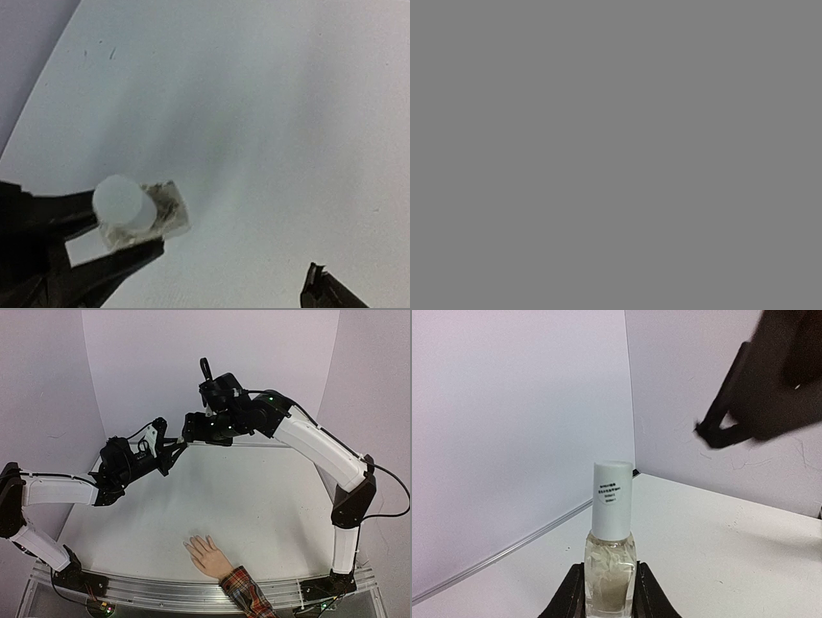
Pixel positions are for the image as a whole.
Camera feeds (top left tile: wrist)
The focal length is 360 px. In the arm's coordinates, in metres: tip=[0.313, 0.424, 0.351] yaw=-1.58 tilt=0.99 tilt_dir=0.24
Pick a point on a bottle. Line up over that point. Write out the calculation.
Bottle: pixel (135, 214)
Where the gripper would land: (287, 281)
Error right in the image ≈ -0.033 m
Error up in the image ≈ 0.031 m
Image right, in the arm's axes = (cos(yaw), sin(yaw)) = (cos(-1.58), sin(-1.58)) = (-0.009, -1.000)
Image up, in the arm's axes = (-sin(yaw), cos(yaw)) = (1.000, -0.009)
Move = error right × image right + error up × image up = -0.033 × (-0.009, -1.000) + 0.031 × (1.000, -0.009) = (0.031, 0.033) m
Target = tip + move = (0.313, 0.424) + (0.031, 0.033) = (0.344, 0.457) m
Length of the move = √(0.031² + 0.033²) = 0.045 m
Lined up before moving (within 0.02 m)? 0.045 ≥ 0.02, so no
